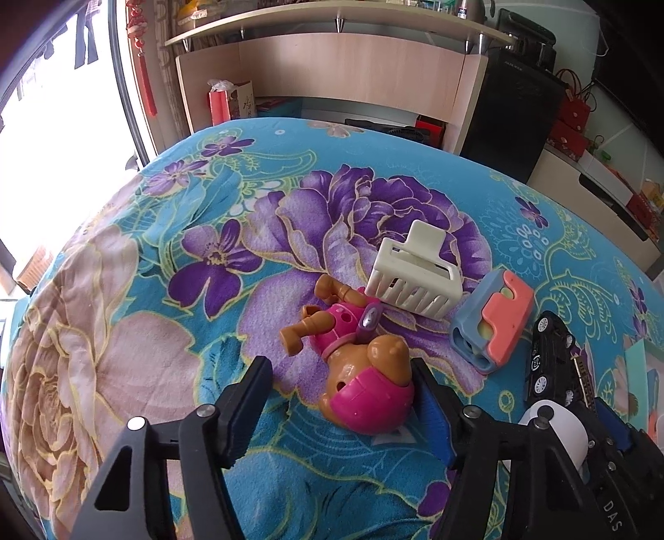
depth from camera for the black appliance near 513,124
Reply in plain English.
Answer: I'd estimate 27.7 inches.
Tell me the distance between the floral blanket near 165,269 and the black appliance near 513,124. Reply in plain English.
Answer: Straight line: 49.0 inches.
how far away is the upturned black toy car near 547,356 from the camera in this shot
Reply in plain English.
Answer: Close to 4.3 inches.
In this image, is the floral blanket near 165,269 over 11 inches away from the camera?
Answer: No
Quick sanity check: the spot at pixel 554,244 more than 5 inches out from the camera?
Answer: Yes
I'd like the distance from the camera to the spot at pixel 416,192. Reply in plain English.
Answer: The depth is 8.4 inches.
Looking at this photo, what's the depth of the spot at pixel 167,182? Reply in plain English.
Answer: It's about 8.2 inches away.
